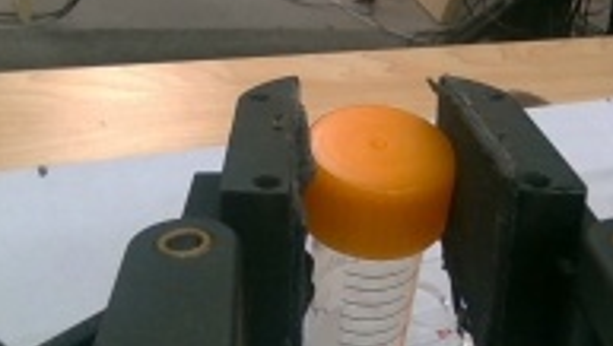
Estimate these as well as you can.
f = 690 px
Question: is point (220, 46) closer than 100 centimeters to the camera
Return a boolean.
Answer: false

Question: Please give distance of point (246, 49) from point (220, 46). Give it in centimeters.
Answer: 6.2 centimeters

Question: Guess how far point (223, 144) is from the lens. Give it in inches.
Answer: 15.7 inches

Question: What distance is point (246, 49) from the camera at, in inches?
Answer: 65.4 inches

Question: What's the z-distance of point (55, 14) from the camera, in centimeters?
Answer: 157.5 centimeters

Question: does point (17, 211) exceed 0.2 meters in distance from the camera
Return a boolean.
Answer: true

